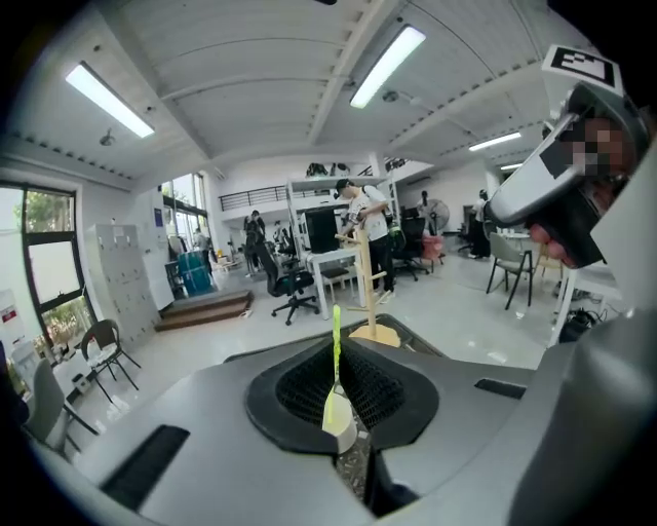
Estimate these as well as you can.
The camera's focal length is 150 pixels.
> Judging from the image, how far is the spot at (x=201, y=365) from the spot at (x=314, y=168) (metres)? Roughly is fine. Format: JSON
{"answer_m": 3.03}
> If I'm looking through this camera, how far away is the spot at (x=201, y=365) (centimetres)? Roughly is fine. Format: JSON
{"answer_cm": 106}
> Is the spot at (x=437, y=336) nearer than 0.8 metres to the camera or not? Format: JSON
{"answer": false}
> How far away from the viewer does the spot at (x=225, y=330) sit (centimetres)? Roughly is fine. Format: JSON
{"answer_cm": 166}
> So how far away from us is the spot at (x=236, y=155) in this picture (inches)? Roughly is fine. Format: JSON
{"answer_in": 82}
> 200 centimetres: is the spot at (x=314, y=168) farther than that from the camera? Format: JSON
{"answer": true}
